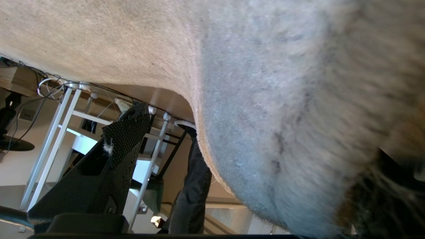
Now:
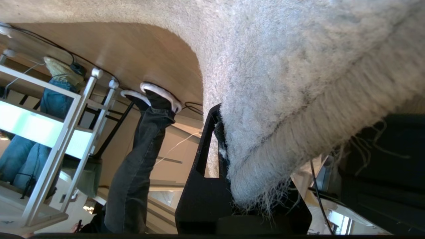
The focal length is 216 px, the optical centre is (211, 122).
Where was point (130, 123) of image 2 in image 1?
[185, 148]
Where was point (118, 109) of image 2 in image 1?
[176, 132]
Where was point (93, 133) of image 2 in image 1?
[151, 161]
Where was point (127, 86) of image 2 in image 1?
[179, 117]
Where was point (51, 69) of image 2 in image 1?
[120, 107]
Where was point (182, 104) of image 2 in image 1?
hidden
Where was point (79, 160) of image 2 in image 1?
[141, 184]
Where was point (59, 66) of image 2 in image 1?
[126, 105]
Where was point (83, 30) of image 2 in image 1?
[131, 87]
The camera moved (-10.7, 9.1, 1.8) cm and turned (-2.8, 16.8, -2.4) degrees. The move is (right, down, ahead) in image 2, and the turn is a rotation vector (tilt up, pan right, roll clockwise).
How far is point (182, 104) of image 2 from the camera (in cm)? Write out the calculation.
Same point in image 1: hidden, so can't triangulate
Depth by eye ≈ 115.3 cm
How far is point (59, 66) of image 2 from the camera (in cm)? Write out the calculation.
Same point in image 1: (126, 105)
Lens distortion: small
Corrected for the turn = (126, 105) rotated by (2.8, -16.8, 2.4) degrees = (41, 84)
Shift in x = 41 - 59 = -18 px
Pixels from centre = 41 - 211 = -170 px
Depth = (focal length * move right - pixels from centre * move ahead) / shift = (216 * (-10.7) - (-170) * 1.8) / (-18) = (-2311.2 - (-306)) / (-18) = -2005.2 / (-18) = 111.4 cm
